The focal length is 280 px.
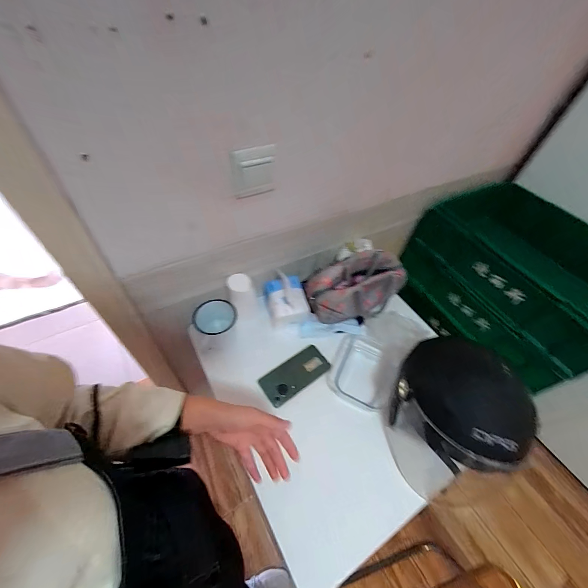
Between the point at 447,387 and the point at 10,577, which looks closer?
the point at 10,577

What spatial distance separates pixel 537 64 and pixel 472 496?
1540mm

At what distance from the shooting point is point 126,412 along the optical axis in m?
0.352

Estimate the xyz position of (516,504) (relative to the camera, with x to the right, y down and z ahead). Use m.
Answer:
(0.926, 0.876, 1.171)

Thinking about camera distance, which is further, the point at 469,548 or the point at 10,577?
the point at 469,548

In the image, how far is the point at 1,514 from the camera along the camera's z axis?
0.511 feet

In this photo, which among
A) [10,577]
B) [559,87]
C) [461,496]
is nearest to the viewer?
[10,577]

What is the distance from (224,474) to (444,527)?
84.2 cm

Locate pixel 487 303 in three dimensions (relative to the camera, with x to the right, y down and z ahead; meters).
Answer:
(0.582, 0.028, 0.846)

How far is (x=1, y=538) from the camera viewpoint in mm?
152

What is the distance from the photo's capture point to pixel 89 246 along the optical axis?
0.441 m

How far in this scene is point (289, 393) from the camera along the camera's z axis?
0.634 m

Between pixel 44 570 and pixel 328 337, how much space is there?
2.053ft

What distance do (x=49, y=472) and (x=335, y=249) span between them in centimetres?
76.1

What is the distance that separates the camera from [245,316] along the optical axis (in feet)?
2.335

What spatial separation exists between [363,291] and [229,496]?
981mm

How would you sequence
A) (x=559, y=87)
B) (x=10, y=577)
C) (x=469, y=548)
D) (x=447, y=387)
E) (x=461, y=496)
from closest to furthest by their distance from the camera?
(x=10, y=577), (x=447, y=387), (x=559, y=87), (x=469, y=548), (x=461, y=496)

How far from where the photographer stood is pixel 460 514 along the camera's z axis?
1.095 meters

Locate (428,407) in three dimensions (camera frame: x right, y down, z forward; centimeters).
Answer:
(27.8, 23.4, 58.1)

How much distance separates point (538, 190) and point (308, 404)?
3.627 feet

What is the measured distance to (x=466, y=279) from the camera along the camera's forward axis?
2.853 ft

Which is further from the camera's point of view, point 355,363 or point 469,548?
point 469,548

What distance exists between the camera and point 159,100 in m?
0.366
